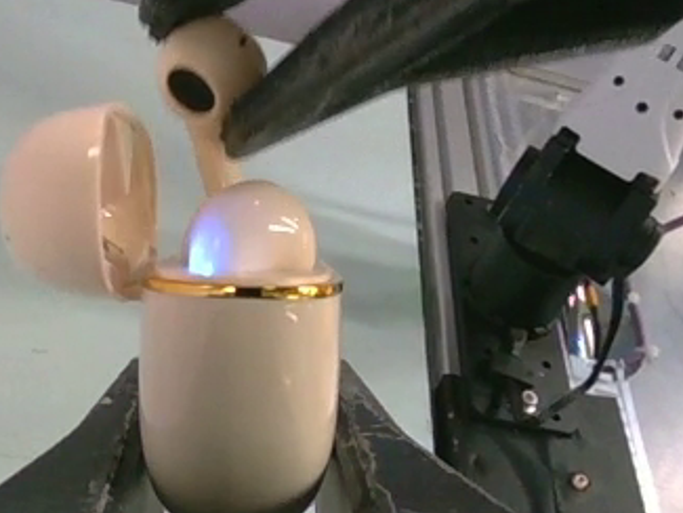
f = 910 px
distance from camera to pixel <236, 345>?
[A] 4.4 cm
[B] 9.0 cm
[B] 9.0 cm
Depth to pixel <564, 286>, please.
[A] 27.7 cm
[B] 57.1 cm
[B] 57.1 cm
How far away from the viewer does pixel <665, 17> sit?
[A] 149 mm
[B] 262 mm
[A] 149 mm
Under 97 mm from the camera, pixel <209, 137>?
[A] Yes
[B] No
[B] No
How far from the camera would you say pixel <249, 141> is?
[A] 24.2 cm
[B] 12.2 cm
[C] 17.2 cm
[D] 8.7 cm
[B] 12.2 cm
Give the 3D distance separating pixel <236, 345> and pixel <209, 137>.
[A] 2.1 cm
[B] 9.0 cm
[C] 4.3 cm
[C] 4.3 cm
